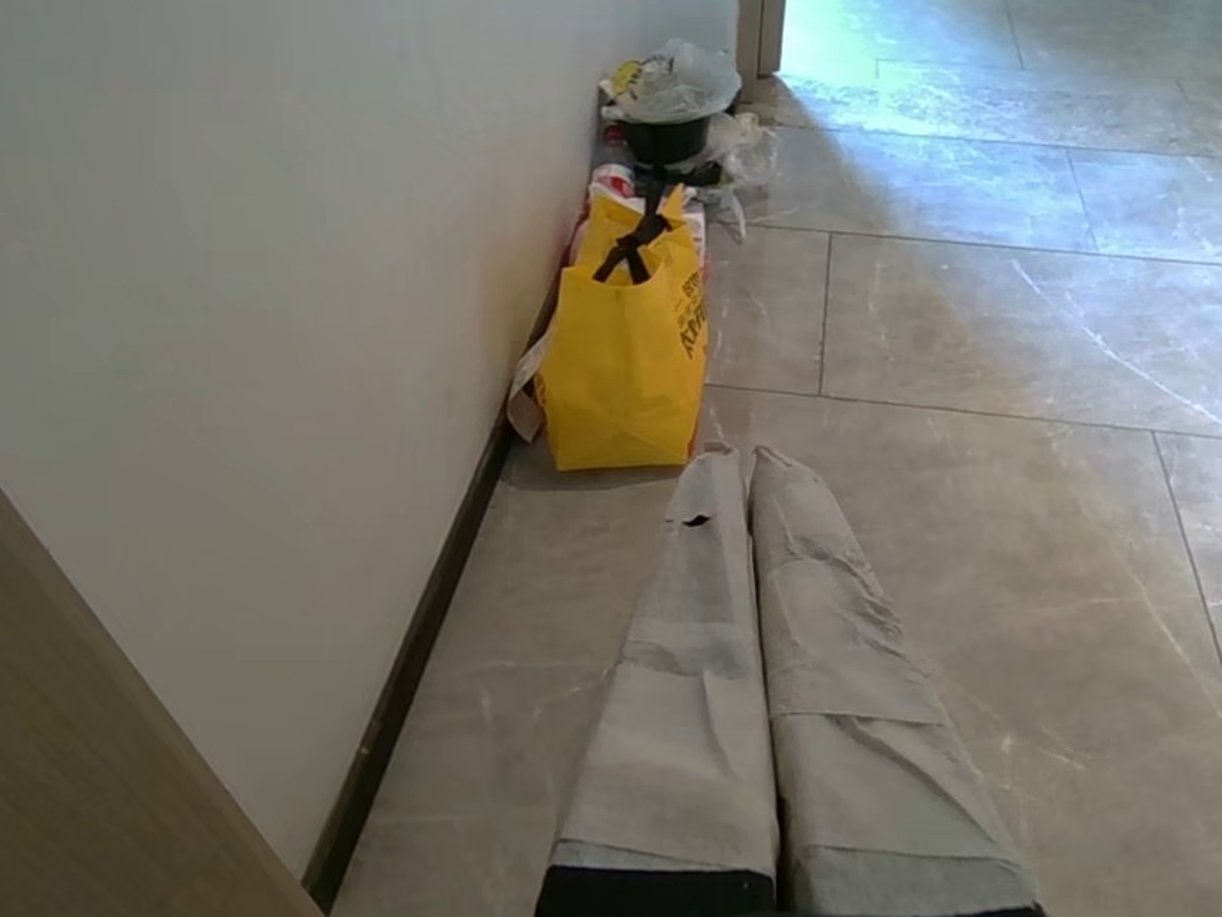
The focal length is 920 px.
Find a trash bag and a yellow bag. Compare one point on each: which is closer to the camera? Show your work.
Trash bag: pixel (677, 87), depth ≈ 135.2 cm
Yellow bag: pixel (620, 378), depth ≈ 95.8 cm
Compare the depths: 95.8 < 135.2
Closer: yellow bag
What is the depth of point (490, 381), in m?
1.04
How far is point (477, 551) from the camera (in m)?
1.00
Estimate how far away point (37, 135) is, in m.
0.39
